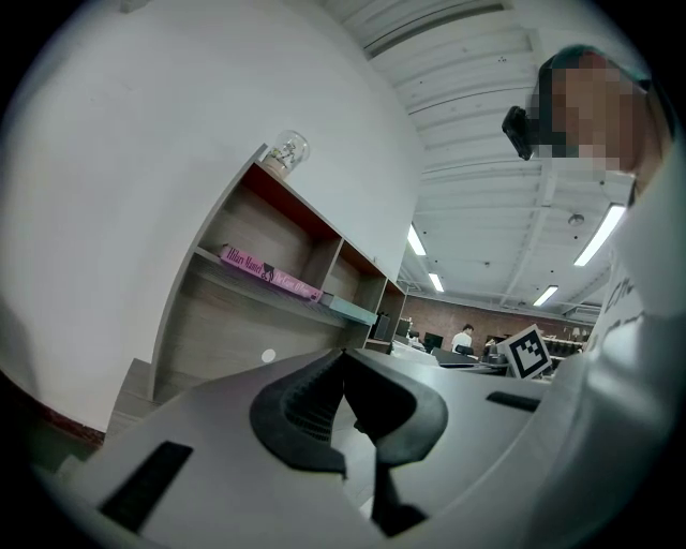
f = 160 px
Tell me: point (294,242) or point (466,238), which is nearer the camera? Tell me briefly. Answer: The closer one is point (294,242).
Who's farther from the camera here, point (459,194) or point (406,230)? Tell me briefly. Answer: The more distant is point (459,194).
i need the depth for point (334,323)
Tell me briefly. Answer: Maybe 26.1 inches.
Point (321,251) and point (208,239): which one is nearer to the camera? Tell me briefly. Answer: Point (208,239) is in front.
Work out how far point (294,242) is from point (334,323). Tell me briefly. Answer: That's roughly 14.5 inches.
